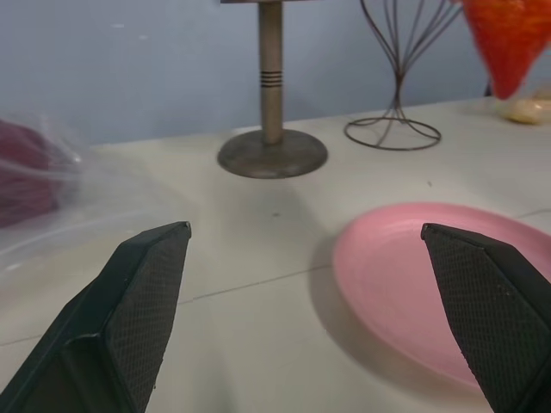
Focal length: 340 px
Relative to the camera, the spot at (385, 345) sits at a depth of 223 mm.
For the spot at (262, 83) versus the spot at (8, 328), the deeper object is the spot at (262, 83).
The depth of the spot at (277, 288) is 274 mm.
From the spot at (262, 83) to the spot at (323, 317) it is 354 mm.
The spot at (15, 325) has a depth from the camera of 249 mm.
